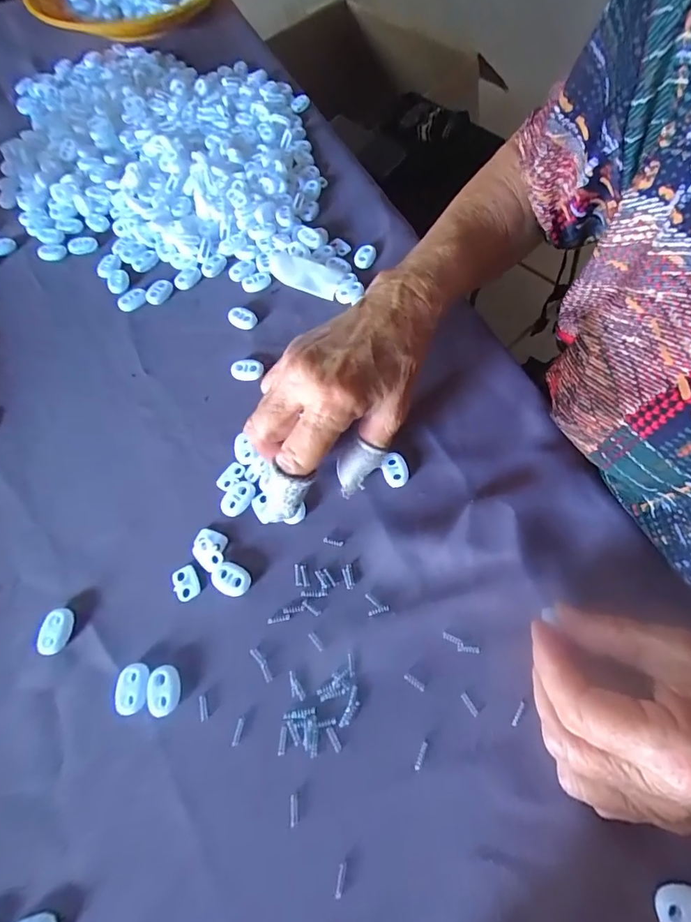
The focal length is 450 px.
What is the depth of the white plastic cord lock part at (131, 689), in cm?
23.3
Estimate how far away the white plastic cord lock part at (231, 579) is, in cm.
25.8
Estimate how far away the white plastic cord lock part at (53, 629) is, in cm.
24.6
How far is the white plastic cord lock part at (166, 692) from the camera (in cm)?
23.3
